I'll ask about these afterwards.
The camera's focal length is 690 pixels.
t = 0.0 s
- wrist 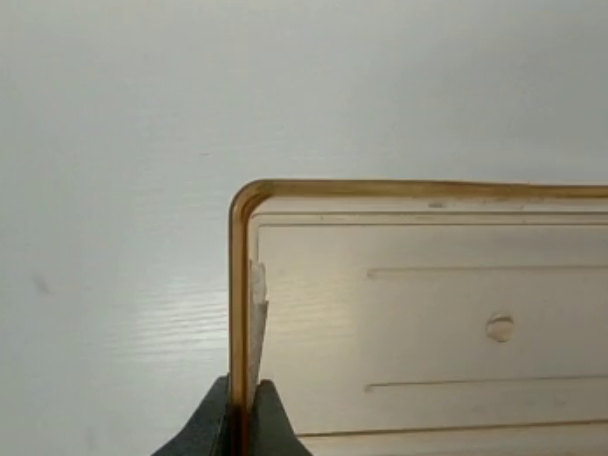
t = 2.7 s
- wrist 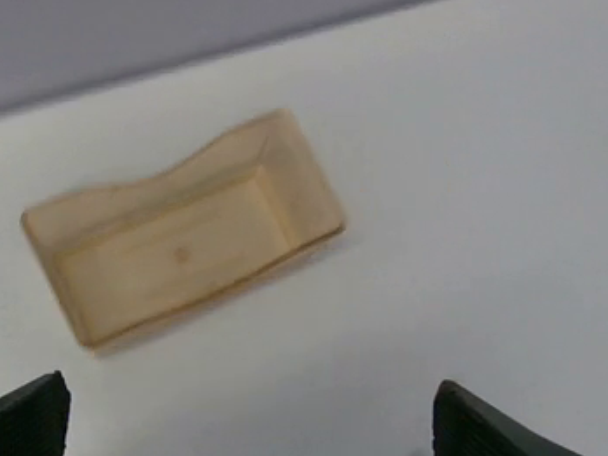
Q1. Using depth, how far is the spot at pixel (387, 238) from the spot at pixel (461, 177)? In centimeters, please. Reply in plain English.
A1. I get 7.3 centimetres.

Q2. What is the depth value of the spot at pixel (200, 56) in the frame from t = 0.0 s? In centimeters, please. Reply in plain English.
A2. 36.9 centimetres.

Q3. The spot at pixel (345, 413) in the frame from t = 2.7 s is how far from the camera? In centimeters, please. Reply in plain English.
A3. Estimated at 40.9 centimetres.

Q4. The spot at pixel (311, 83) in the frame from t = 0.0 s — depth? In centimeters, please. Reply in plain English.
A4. Somewhere near 35.5 centimetres.

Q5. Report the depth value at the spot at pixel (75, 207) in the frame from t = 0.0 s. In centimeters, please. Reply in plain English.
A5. Depth: 37.5 centimetres.

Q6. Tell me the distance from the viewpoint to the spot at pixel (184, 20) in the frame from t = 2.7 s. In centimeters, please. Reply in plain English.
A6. It's 41.4 centimetres away.

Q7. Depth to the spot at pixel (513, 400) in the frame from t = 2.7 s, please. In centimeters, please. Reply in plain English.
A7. Looks like 43.9 centimetres.

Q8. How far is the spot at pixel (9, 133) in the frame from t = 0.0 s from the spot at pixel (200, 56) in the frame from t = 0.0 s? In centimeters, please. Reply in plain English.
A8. The distance is about 11.9 centimetres.

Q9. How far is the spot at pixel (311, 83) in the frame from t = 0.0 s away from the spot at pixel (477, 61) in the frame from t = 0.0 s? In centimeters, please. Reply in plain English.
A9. I get 8.1 centimetres.

